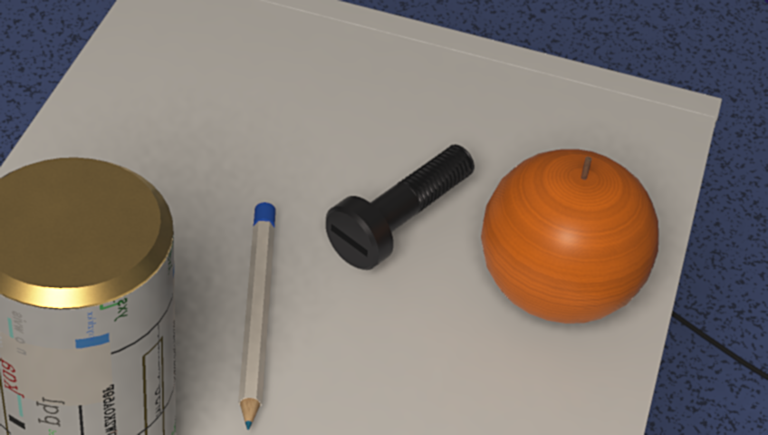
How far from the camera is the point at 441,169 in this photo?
2.246ft

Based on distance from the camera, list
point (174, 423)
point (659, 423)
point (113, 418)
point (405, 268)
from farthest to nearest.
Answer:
point (659, 423), point (405, 268), point (174, 423), point (113, 418)

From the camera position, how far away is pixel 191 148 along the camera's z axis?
0.712 metres

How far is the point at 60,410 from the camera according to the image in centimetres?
52.4

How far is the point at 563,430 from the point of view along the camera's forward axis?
0.619 m

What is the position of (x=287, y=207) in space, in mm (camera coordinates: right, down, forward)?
(-42, -4, 691)

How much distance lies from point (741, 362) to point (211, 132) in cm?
49.0

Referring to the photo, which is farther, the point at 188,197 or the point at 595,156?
the point at 188,197

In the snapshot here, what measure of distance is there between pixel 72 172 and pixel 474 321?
0.656 feet

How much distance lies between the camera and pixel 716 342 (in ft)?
3.539

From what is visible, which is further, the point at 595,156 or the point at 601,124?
the point at 601,124

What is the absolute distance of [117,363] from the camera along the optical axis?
20.25 inches

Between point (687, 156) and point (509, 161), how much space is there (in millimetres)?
84

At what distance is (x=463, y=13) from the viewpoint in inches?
51.59

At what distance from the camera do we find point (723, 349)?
107.6 cm

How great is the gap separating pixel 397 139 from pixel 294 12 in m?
0.100

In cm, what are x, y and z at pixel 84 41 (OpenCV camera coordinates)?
(-23.3, -13.7, 124.5)
